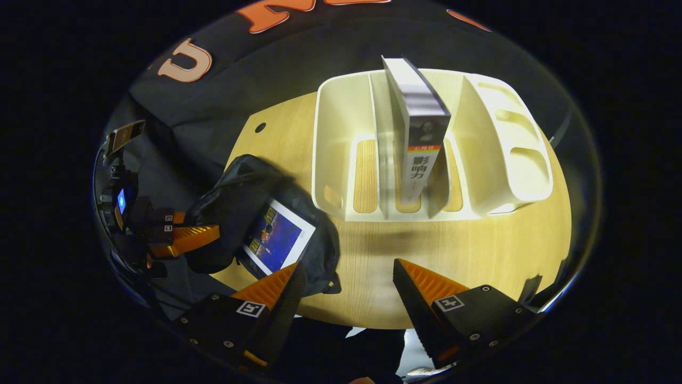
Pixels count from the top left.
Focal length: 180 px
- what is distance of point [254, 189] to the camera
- 0.248 m.
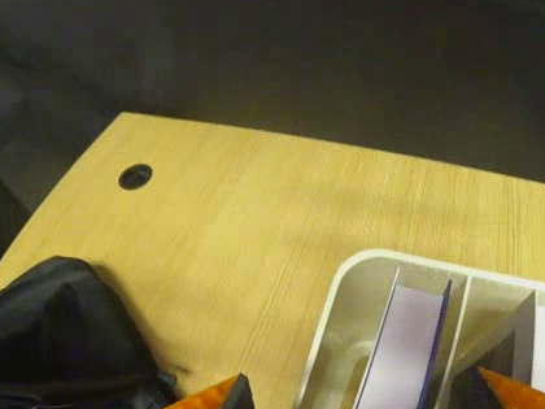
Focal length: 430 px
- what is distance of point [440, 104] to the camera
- 0.446 m.
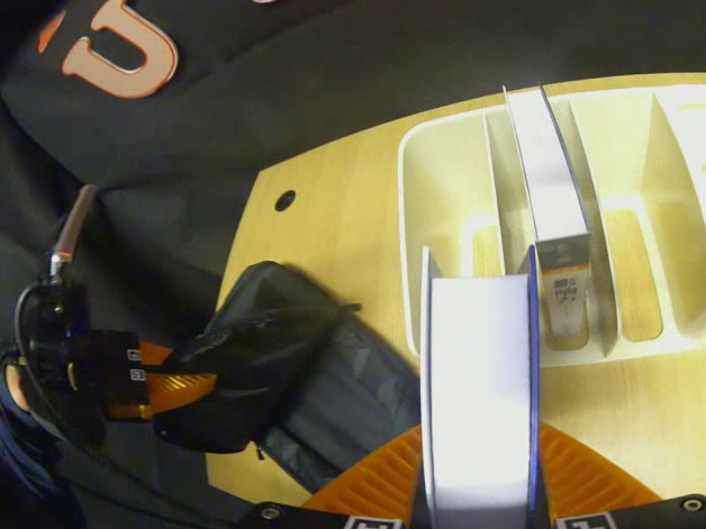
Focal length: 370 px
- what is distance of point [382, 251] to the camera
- 0.529 m.
